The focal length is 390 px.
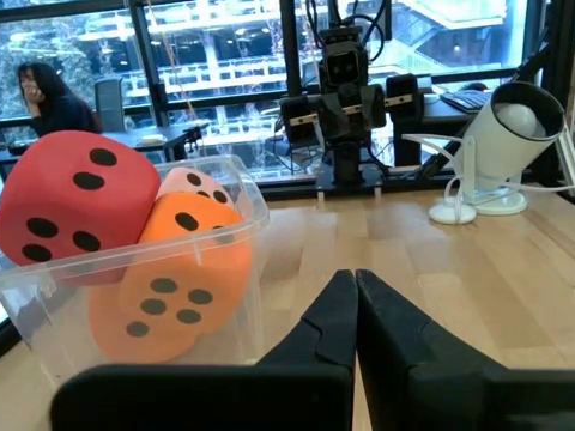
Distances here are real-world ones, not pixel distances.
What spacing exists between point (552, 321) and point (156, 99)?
344.0cm

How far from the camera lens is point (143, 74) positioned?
131.34 inches

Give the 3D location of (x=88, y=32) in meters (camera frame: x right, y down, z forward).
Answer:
(-1.606, -1.476, 3.232)

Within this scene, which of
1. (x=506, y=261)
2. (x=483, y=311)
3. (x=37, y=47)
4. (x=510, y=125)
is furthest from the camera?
(x=37, y=47)

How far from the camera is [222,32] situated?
3128mm

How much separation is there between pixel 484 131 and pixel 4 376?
30.38 inches

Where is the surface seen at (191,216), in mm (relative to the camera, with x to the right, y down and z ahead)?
(-78, 1, 322)

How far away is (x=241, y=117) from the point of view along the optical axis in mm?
3389

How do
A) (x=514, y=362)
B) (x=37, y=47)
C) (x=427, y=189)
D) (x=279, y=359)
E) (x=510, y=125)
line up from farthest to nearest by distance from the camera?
(x=37, y=47)
(x=427, y=189)
(x=510, y=125)
(x=514, y=362)
(x=279, y=359)

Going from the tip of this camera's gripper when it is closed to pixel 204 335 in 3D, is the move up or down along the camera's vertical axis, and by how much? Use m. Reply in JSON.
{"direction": "down", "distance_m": 0.079}

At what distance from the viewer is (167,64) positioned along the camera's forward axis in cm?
327.1

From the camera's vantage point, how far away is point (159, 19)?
10.262 feet

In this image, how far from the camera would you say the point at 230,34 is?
3.130 metres

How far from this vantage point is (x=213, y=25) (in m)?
3.108

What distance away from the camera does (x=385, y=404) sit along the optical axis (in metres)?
0.072

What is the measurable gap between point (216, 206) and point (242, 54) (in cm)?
314.6

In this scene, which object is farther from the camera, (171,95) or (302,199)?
(171,95)

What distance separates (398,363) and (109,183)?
0.911 ft

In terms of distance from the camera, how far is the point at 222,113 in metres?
3.383

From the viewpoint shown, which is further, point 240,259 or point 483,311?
point 483,311

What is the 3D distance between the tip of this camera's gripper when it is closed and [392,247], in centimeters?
53.6

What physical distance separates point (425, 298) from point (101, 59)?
3.588m

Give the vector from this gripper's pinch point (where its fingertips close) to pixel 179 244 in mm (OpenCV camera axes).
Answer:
(-92, 0, 165)

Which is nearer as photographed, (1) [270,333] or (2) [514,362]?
(2) [514,362]

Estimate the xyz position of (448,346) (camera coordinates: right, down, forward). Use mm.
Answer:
(27, 22, 63)

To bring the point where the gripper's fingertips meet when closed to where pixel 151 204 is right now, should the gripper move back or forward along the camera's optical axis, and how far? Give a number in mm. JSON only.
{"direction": "forward", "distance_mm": 206}

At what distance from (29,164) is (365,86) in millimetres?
389
